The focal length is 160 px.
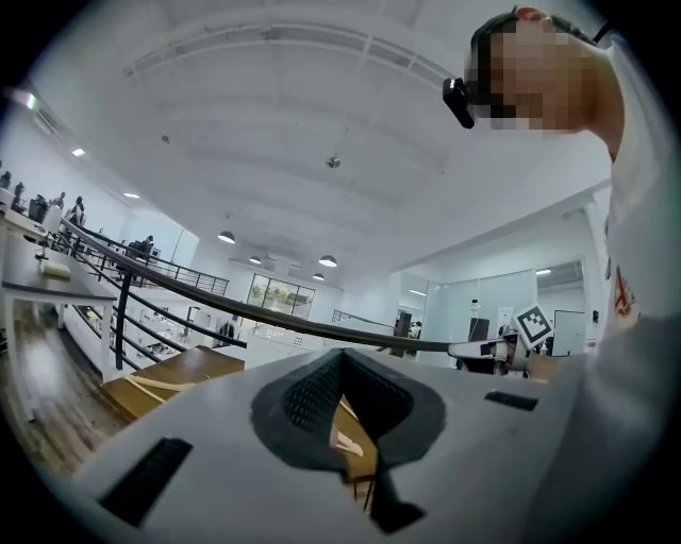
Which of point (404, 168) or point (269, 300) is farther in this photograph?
point (269, 300)

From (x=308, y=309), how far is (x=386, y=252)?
422.4 centimetres

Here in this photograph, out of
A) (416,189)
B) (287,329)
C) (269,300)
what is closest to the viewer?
(287,329)

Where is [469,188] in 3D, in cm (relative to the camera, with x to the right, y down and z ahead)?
(169.7, -109.5, 164.1)

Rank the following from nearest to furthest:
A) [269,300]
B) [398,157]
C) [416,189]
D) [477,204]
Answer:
1. [477,204]
2. [398,157]
3. [416,189]
4. [269,300]

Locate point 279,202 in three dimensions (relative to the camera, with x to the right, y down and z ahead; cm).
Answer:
(-175.0, -200.1, 427.0)

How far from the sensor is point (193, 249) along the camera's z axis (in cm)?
439.7

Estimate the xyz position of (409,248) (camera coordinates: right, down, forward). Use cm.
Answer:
(127.5, -44.0, 283.9)

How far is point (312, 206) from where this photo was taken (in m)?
4.249

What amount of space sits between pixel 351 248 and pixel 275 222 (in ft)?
9.650

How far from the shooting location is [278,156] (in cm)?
276.0

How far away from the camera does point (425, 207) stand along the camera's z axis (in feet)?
8.463

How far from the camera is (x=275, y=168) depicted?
3088 mm

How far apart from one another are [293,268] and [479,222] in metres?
6.213

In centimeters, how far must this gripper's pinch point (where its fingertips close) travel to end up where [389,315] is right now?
388.7

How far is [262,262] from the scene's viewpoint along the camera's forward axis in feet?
20.623

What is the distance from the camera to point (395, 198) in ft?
10.803

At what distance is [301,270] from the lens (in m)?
6.615

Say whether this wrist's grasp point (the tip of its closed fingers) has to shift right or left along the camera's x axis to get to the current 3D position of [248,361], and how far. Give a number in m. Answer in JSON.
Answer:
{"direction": "left", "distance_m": 0.395}

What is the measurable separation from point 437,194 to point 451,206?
0.472m

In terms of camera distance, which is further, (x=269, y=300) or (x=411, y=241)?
(x=269, y=300)

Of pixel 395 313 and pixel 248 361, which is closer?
pixel 248 361

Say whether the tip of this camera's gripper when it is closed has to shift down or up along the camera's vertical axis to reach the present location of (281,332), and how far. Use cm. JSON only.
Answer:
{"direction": "down", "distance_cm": 28.4}

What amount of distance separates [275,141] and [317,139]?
2.805ft

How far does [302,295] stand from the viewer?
21.535 ft

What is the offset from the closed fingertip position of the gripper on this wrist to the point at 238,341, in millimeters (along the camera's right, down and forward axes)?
(-602, 358, 703)

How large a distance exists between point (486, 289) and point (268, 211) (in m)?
6.226
